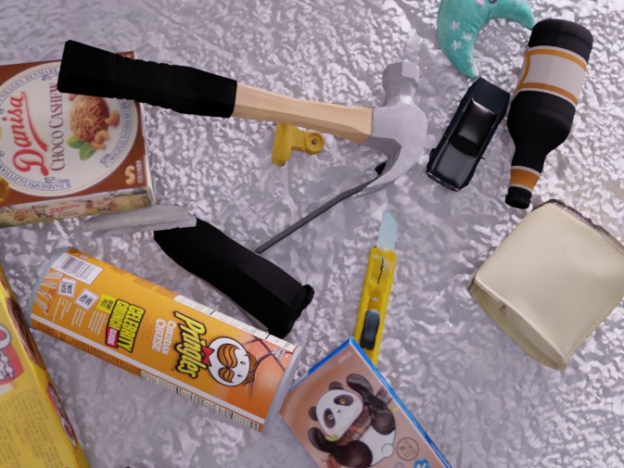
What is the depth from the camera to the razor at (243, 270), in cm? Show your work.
Opposite edges: (155, 231), (292, 327)
Real size parallel to the image plane ~ 14.8 cm
Size in the image = sqrt((292 - 155)**2 + (327 - 231)**2) = 167 px
Focal length ~ 850 px
Depth = focal length * real size / size in the image = 850 * 14.8 / 167 = 75.3 cm
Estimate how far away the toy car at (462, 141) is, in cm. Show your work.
Opposite edges: (495, 85), (441, 185)
Real size parallel to the image plane ~ 10.8 cm
Size in the image = sqrt((495 - 441)**2 + (185 - 85)**2) = 114 px
Depth = focal length * real size / size in the image = 850 * 10.8 / 114 = 80.5 cm
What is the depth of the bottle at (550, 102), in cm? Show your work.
Opposite edges: (566, 20), (515, 208)
Real size parallel to the image plane ~ 18.4 cm
Size in the image = sqrt((566 - 515)**2 + (208 - 20)**2) = 195 px
Depth = focal length * real size / size in the image = 850 * 18.4 / 195 = 80.2 cm
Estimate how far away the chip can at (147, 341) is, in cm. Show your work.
Opposite edges: (37, 283), (284, 391)
Real size parallel to the image plane ~ 22.2 cm
Size in the image = sqrt((284 - 37)**2 + (391 - 283)**2) = 270 px
Depth = focal length * real size / size in the image = 850 * 22.2 / 270 = 69.9 cm
